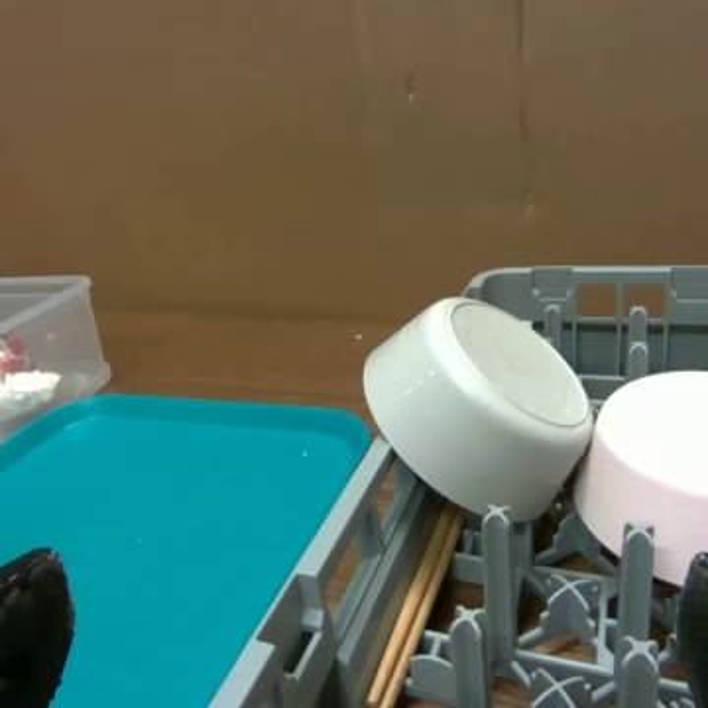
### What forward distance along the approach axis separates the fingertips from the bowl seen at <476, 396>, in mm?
~163 mm

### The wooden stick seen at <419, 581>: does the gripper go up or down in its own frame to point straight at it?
Down

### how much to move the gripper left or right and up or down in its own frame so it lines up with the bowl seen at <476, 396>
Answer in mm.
Right by 43 mm, down by 57 mm

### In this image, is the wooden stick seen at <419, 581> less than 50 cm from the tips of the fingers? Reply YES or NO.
YES

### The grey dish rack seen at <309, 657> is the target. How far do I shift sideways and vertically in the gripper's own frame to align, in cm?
Left by 2.1 cm, down by 11.0 cm

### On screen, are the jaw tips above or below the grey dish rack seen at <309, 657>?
Above

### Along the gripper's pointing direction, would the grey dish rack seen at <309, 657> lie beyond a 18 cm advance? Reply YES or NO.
NO

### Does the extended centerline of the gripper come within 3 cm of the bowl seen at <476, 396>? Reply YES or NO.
NO

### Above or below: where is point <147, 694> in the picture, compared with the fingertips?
Below

